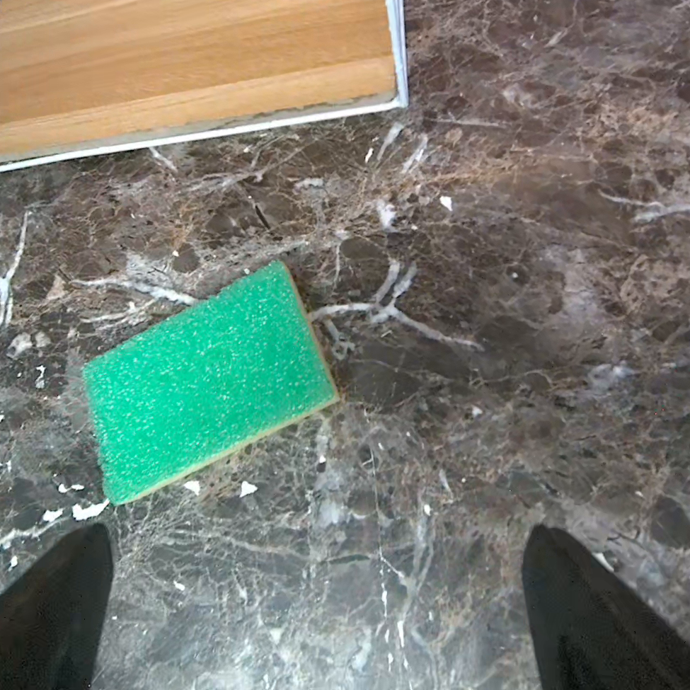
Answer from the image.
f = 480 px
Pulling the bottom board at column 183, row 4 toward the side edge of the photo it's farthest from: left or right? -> right
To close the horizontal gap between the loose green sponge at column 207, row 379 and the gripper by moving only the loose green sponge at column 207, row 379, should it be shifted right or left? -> right
